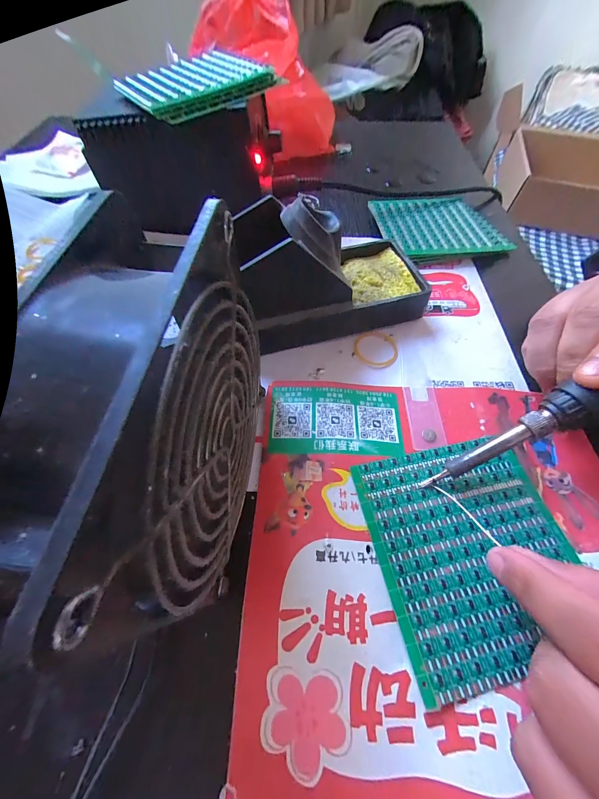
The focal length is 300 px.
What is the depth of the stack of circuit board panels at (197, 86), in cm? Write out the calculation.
Edges: (134, 105), (268, 64)
Real span ≈ 10.7 cm
Span in pixels = √((268 - 134)² + (105 - 64)²) = 140 px
Distance = focal length · real span / span in pixels = 300 · 10.7 / 140 = 22.9 cm
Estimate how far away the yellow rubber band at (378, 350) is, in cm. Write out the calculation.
Edges: (352, 351), (398, 351)
Real span ≈ 3.3 cm
Span in pixels = 398 - 352 = 46 px
Distance = focal length · real span / span in pixels = 300 · 3.3 / 46 = 21.5 cm
